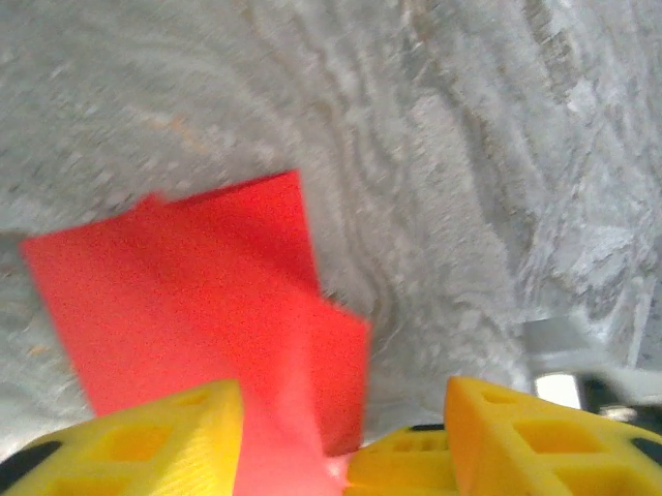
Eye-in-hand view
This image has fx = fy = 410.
Operator: Looking down the gripper's axis, how far ahead of the tips is the red paper at pixel (208, 300)? Use millimeters. Format: JSON
Robot: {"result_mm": 62}
Operator: Before grasping the red paper at pixel (208, 300), does the gripper need to go left? Format: JSON
Robot: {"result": true}
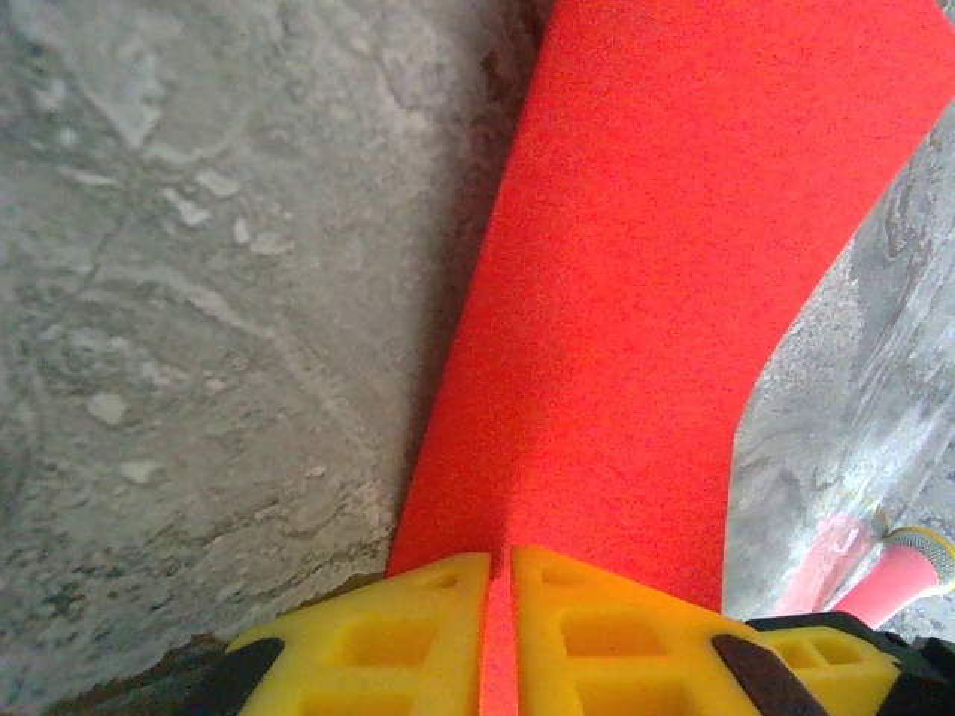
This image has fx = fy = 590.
Operator: Looking down the gripper's axis, how far ahead of the tips is the paper at pixel (643, 299)? Use millimeters. Format: JSON
Robot: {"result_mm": 17}
Operator: Before grasping the paper at pixel (643, 299), does the gripper need to go left? Format: JSON
Robot: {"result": false}
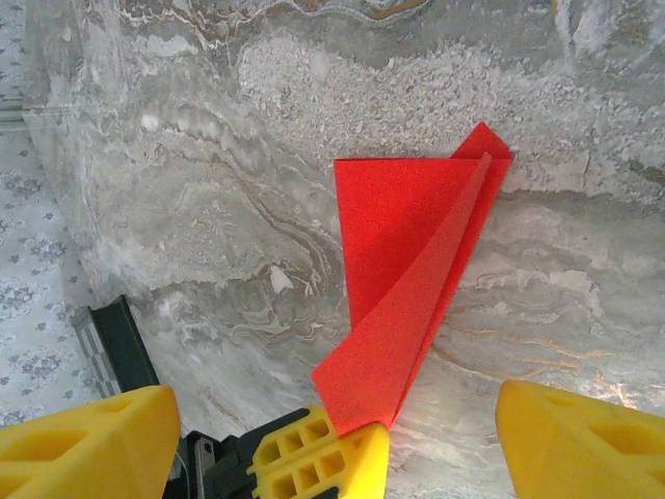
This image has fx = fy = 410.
Operator: Looking down the gripper's axis, how far ahead of the tips is the paper at pixel (416, 239)? Use millimeters. Format: JSON
Robot: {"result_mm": 85}
Operator: Before grasping the paper at pixel (416, 239), does the gripper need to go left? Format: JSON
Robot: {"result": false}
